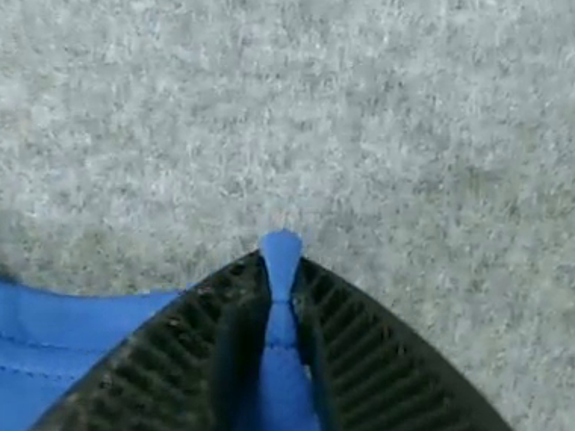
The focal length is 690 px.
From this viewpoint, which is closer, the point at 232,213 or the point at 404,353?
the point at 404,353

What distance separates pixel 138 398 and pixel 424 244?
96 millimetres

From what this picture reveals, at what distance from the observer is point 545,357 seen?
17.5 centimetres

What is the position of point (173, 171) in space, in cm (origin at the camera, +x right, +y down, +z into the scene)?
(-2.9, -1.1, 17.2)

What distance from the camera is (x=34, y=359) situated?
0.497ft

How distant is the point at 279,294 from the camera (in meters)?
0.135

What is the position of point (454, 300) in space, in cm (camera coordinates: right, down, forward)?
(4.2, 2.1, 17.4)

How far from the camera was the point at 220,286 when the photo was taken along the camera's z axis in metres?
0.129

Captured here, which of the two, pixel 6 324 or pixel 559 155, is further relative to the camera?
pixel 559 155

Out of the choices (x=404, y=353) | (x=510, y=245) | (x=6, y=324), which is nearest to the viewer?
(x=404, y=353)

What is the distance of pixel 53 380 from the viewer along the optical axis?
0.151m

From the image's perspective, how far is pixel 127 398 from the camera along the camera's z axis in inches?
3.85

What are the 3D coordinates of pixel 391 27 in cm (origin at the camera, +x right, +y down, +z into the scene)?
(2.7, -4.8, 17.5)

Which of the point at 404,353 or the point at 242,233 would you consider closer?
the point at 404,353

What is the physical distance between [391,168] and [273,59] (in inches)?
1.61

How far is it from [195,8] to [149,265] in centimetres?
6.6

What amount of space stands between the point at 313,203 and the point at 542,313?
65mm

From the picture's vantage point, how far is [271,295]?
135mm

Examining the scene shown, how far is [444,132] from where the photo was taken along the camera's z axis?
0.174 m

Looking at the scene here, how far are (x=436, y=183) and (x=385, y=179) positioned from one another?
0.043ft

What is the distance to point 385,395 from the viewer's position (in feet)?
0.328

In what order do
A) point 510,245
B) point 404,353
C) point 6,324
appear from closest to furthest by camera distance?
1. point 404,353
2. point 6,324
3. point 510,245
